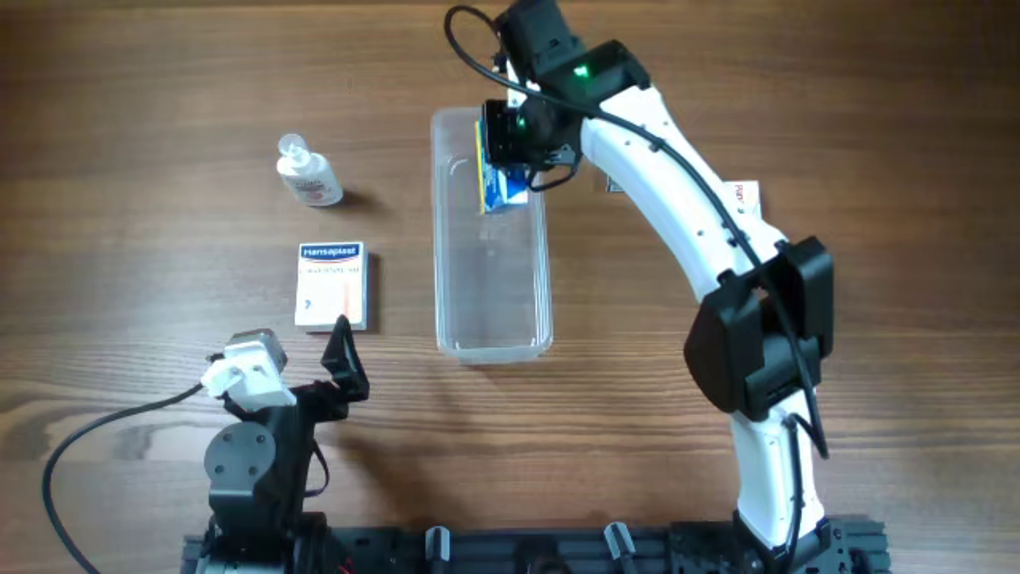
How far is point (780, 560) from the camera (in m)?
0.667
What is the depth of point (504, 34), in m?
0.659
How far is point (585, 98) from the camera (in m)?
0.569
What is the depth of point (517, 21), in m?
0.641
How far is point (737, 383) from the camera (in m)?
0.514
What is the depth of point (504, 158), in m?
0.742
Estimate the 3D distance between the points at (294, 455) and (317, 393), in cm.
6.0
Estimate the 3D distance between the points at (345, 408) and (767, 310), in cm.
41.1
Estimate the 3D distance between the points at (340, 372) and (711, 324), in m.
0.370
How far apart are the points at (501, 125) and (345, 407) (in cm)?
32.5
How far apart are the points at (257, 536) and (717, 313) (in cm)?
43.7
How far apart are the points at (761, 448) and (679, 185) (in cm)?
22.5
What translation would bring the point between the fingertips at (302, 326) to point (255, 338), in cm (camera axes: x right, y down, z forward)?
-4.7, 1.3, -0.5
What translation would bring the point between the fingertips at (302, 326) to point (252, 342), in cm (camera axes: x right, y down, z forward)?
-4.8, 1.6, -1.2
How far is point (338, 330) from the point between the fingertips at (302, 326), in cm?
6.1
